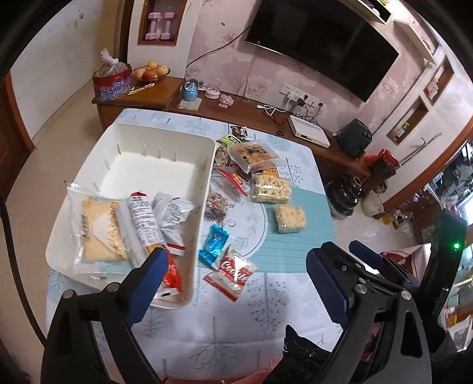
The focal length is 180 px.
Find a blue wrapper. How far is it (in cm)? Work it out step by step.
Pixel: (214, 246)
Opposite edges: (204, 241), (222, 250)
Apparent size = √((222 − 204)² + (250 − 241)²) = 20 px
Physical size ≈ 3.7 cm
Distance from the camera = focal length × physical size / apparent size = 180 × 3.7 / 20 = 33.3 cm
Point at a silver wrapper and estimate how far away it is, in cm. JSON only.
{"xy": [172, 215], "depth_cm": 31.2}
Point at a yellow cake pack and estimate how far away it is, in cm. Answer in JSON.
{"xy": [97, 230], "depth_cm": 23.3}
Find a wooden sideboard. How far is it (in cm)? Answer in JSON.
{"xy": [207, 103], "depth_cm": 111.2}
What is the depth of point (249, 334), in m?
0.281
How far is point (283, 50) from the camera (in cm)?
88.5
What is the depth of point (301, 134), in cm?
118.2
